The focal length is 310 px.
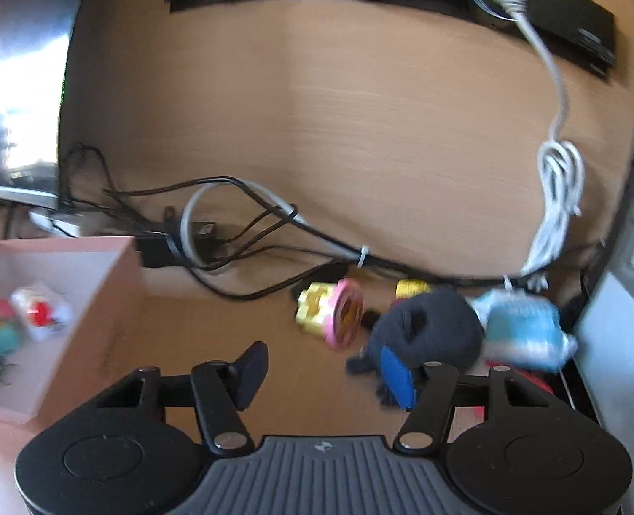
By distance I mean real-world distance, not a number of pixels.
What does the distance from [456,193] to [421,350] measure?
17.6cm

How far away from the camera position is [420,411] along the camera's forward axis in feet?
0.217

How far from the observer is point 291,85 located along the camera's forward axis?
271mm

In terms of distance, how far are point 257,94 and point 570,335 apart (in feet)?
1.233

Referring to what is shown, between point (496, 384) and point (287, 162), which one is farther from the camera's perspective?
point (287, 162)

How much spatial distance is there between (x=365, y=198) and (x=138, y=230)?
245 mm

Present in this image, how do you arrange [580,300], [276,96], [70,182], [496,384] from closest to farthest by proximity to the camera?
[496,384]
[580,300]
[276,96]
[70,182]

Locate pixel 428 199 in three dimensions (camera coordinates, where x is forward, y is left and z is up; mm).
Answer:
(285, -106, 56)

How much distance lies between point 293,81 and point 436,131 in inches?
5.57

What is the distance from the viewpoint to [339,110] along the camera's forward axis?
273mm

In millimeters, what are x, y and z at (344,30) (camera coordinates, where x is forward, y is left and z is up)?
(236, -23, 212)

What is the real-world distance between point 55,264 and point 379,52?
14.25 inches

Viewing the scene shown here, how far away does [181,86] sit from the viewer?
11.53 inches

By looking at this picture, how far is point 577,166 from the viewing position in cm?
19.7

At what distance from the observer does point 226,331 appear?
251 mm

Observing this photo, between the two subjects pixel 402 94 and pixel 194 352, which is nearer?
pixel 194 352

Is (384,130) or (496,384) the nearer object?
(496,384)

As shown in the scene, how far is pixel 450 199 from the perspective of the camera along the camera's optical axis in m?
0.279

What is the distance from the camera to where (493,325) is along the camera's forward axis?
20.3 centimetres

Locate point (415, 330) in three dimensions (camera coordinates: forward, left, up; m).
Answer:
(0.172, -0.056, -0.041)

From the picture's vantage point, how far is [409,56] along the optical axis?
234mm

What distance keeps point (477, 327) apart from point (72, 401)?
0.850 feet

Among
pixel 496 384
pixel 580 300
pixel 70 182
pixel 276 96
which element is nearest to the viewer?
pixel 496 384
